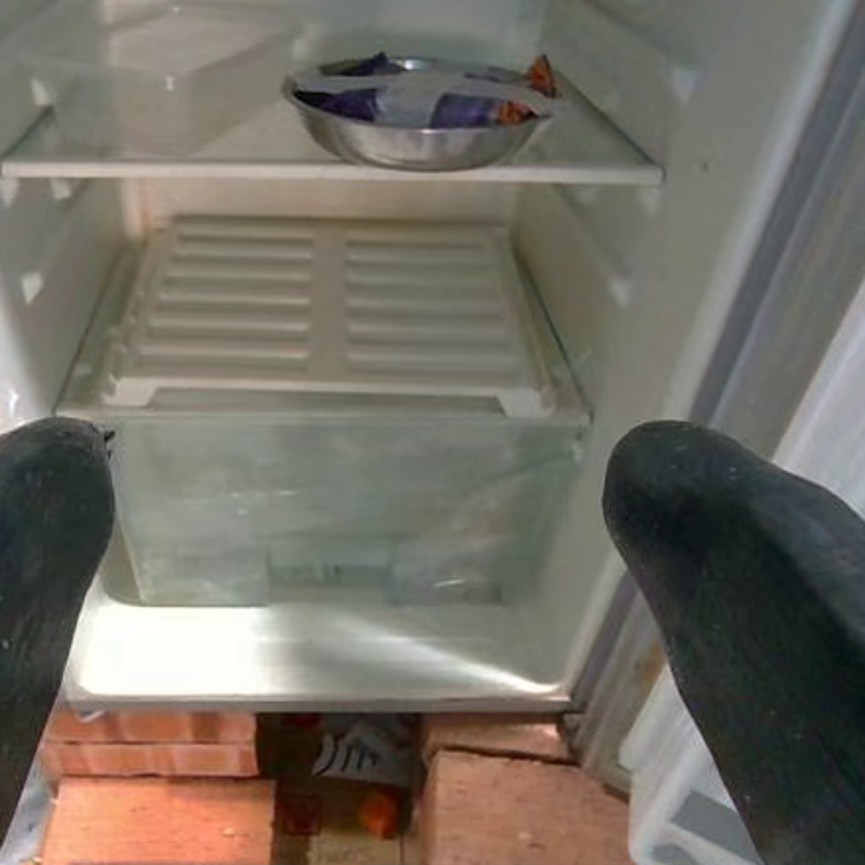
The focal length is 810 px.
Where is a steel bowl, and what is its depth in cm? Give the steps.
Pixel: (422, 115)
Opposite edges: (295, 109), (553, 116)
Size in pixels = √((553 - 295)² + (116 - 109)²) = 258 px
True size ≈ 14.0 cm
Depth = focal length × true size / size in pixels = 810 × 14.0 / 258 = 44.0 cm
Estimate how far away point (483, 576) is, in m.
0.69
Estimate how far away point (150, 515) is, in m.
0.63
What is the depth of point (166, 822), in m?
0.72
